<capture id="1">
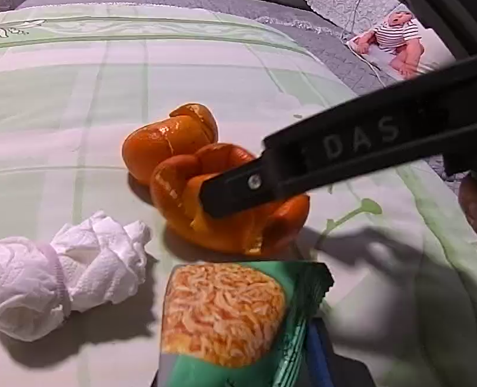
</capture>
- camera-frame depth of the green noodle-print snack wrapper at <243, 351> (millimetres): 87
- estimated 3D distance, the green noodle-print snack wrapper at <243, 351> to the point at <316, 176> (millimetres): 49
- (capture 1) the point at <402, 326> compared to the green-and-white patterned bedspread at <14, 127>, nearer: point at <402, 326>
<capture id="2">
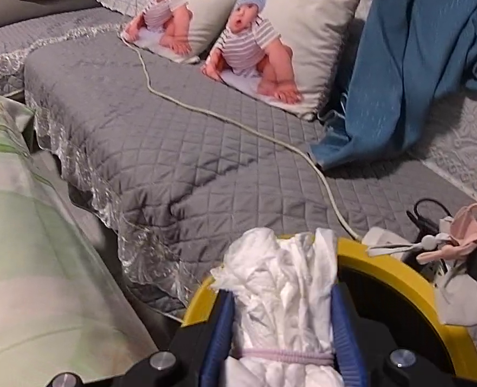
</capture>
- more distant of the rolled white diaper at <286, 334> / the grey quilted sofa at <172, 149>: grey quilted sofa
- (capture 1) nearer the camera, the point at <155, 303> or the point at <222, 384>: point at <222, 384>
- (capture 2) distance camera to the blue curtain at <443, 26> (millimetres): 630
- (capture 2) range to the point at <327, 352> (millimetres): 103
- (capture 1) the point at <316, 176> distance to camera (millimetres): 93
